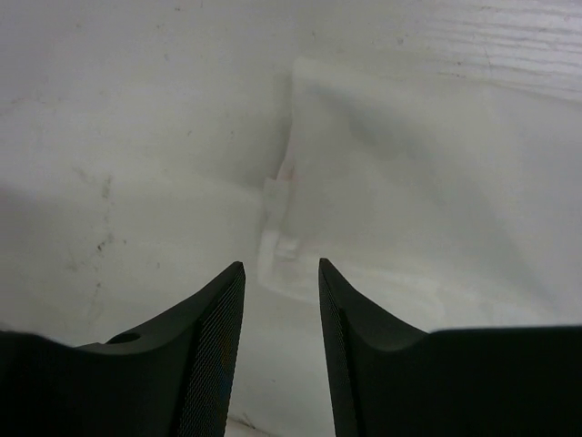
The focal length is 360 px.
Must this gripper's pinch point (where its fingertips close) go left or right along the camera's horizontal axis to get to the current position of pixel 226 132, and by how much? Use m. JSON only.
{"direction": "left", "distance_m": 0.034}

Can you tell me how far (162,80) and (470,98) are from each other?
17.2cm

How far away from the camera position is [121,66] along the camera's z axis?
0.727 feet

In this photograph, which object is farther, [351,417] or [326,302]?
[326,302]

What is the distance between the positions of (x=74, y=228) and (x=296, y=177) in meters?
0.187

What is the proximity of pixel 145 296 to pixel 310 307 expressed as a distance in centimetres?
13.1

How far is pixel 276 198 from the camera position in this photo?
21.4 centimetres

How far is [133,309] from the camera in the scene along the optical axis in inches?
11.03

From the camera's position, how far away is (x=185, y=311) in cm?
9.3

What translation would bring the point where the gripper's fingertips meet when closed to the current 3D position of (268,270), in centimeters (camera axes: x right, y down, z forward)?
(-1.0, 1.2, 8.2)

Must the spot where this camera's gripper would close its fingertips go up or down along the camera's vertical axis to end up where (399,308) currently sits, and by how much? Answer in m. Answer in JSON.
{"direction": "down", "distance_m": 0.032}

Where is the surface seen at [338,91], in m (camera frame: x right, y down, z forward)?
(0.024, -0.068, 0.186)

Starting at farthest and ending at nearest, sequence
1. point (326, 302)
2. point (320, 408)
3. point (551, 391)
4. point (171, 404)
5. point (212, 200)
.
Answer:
point (320, 408), point (212, 200), point (326, 302), point (171, 404), point (551, 391)

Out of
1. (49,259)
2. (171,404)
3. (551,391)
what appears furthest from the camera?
(49,259)

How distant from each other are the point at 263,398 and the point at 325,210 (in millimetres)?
155

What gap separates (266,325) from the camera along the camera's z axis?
245 millimetres

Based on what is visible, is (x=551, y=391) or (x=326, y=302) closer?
(x=551, y=391)

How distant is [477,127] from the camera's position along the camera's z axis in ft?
0.561

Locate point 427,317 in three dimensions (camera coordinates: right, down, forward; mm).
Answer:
(79, 55, 207)

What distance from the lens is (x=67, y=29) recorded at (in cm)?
22.6

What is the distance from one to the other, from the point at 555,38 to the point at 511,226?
86 mm

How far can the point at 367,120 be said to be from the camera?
186 millimetres

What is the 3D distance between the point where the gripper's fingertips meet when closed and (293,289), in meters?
0.084

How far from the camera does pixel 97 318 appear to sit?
0.297 metres

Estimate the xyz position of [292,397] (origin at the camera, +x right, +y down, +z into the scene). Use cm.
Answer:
(0.0, 12.6, 25.6)

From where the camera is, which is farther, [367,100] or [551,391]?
[367,100]

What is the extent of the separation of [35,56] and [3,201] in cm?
12.6
